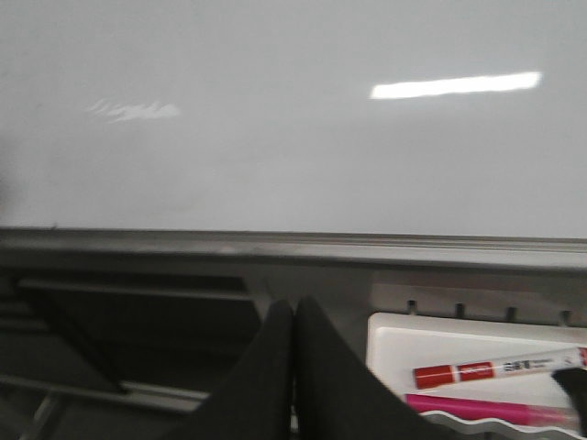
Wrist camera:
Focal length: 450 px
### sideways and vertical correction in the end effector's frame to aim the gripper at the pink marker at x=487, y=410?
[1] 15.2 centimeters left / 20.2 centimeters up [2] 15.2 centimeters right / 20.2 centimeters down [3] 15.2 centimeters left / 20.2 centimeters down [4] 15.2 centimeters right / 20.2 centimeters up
2

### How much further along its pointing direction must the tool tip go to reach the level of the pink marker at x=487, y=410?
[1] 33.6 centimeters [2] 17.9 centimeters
2

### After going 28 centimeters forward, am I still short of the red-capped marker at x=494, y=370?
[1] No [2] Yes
1

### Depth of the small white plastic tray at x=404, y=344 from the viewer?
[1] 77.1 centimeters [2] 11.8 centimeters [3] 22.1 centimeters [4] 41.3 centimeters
4

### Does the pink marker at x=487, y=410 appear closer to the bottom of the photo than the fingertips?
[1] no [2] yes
2

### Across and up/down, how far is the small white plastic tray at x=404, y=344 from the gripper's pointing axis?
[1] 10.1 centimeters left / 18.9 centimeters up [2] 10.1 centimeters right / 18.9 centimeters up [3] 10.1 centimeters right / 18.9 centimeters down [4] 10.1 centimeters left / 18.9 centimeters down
3

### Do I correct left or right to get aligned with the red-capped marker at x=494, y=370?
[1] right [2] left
1

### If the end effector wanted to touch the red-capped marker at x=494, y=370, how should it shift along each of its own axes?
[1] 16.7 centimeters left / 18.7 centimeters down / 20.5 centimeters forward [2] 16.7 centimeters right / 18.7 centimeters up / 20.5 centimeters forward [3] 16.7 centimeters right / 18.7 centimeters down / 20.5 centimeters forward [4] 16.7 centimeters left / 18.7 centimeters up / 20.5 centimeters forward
3

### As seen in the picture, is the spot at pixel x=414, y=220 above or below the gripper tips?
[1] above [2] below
1

